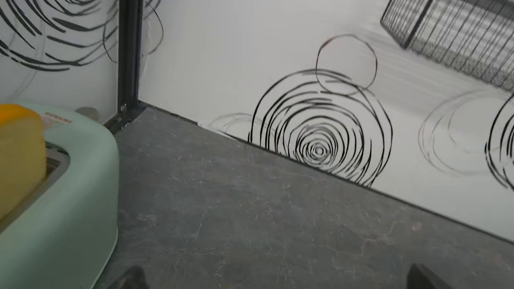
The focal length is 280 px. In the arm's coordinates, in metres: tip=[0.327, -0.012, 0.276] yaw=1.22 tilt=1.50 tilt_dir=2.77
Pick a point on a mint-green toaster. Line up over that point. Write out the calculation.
Mint-green toaster: pixel (19, 285)
Where the gripper would land: below the picture
Offset right in the picture ≈ -0.127 m
Offset up in the picture ≈ 0.048 m
Picture right, in the arm's axes = (cos(yaw), sin(yaw)) = (cos(1.22), sin(1.22)) = (0.344, 0.939)
Picture up, in the arm's axes = (-sin(yaw), cos(yaw)) = (-0.939, 0.344)
Move = offset right × picture right + offset up × picture up = -0.127 × (0.344, 0.939) + 0.048 × (-0.939, 0.344) = (-0.089, -0.103) m
New position = tip + move = (0.327, -0.012) + (-0.089, -0.103) = (0.238, -0.115) m
Length of the move = √((-0.089)² + (-0.103)²) = 0.136 m
Lined up already (within 0.02 m)? 0.136 ≥ 0.02, so no
